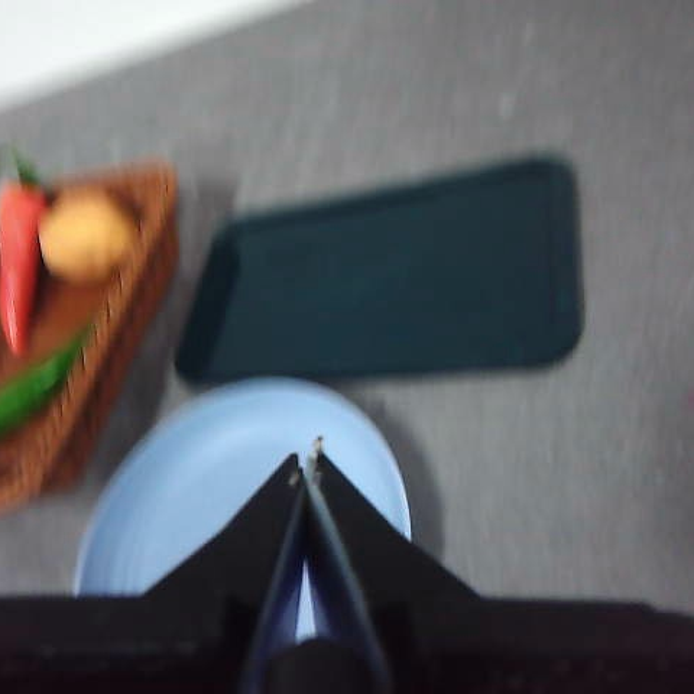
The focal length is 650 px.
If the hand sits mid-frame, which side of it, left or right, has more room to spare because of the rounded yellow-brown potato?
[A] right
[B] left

A

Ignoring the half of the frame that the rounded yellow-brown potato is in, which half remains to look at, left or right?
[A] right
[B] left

A

